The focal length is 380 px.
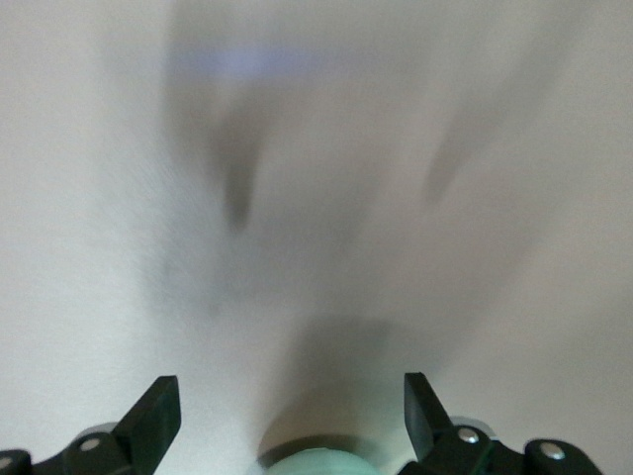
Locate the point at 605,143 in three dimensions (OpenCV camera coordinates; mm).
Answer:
(140, -46, 185)

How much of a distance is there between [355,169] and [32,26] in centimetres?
13.1

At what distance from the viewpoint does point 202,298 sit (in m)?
0.209

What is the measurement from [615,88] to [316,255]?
0.157 meters

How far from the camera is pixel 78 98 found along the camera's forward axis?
14.5cm

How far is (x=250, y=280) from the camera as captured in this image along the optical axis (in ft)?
0.676

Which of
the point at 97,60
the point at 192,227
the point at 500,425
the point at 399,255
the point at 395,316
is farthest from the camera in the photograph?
the point at 500,425

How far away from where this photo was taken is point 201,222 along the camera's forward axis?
182mm

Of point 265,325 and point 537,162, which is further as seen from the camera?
point 265,325

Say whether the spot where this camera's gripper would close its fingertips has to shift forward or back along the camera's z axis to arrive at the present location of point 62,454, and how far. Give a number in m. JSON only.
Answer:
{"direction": "back", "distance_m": 0.064}

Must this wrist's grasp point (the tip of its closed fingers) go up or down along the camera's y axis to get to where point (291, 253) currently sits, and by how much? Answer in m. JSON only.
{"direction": "up", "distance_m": 0.052}

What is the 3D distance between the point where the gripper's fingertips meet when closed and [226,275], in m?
0.067

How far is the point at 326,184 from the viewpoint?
0.588 ft

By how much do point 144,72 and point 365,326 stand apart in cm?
17.7

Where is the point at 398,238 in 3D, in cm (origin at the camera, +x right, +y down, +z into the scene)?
(4.2, 0.0, 20.2)

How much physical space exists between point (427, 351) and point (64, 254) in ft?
0.727

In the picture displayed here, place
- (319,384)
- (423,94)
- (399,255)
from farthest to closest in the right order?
1. (319,384)
2. (399,255)
3. (423,94)

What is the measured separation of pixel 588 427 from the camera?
34.9 centimetres

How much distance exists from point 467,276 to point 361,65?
5.34 inches

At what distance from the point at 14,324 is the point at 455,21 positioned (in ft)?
0.848

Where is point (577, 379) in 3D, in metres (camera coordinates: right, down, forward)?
(0.206, 0.112, 0.302)

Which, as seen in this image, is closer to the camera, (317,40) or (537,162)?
(317,40)

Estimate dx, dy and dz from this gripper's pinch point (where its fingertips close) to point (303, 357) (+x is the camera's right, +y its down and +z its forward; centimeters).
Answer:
(0.1, 1.7, 8.3)

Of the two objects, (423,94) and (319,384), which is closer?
(423,94)

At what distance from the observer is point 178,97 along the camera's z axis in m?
0.150

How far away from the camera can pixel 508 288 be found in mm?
234

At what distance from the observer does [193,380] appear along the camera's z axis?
0.246 meters
